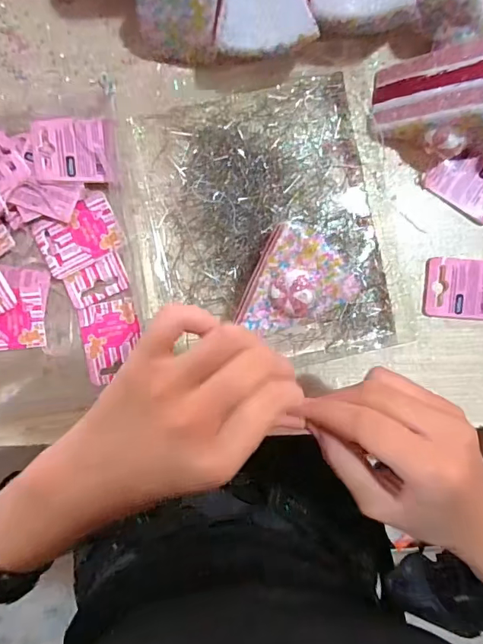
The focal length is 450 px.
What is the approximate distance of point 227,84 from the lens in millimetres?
333

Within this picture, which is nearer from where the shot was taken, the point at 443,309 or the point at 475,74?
the point at 475,74

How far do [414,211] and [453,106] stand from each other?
0.07 meters

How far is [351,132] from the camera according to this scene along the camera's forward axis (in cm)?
33.5

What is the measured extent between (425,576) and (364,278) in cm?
19.9

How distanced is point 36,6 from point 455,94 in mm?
304

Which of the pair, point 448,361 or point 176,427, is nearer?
point 176,427

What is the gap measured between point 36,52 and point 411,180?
294mm

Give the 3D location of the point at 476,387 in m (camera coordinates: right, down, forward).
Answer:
(0.181, 0.050, 0.347)

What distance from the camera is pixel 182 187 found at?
0.34 m

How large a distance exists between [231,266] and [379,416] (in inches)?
6.35

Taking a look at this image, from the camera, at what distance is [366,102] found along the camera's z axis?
0.33 m

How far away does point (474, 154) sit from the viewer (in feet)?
1.10

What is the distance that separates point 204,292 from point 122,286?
60 millimetres

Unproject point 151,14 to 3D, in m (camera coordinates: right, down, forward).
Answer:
(-0.058, -0.199, 0.293)

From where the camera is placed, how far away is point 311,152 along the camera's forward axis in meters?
0.34

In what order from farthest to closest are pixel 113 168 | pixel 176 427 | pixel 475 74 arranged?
pixel 113 168
pixel 475 74
pixel 176 427

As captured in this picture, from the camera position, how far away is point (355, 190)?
33.8 cm

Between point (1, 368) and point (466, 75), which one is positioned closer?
point (466, 75)

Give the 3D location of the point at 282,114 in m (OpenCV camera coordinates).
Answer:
(0.030, -0.152, 0.331)

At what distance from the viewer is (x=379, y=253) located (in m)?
0.34

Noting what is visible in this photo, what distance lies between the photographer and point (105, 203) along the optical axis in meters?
0.33

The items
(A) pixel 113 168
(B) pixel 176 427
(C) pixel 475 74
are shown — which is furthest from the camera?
(A) pixel 113 168
